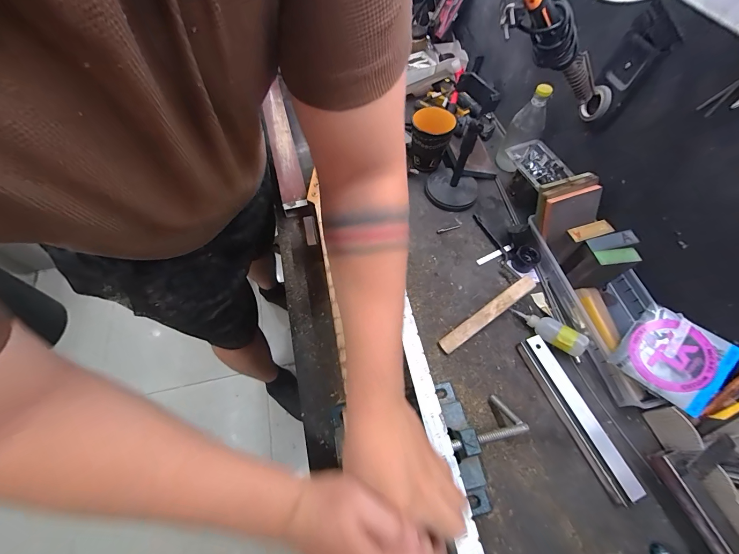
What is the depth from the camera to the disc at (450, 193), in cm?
66.5
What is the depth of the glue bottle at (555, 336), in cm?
50.8
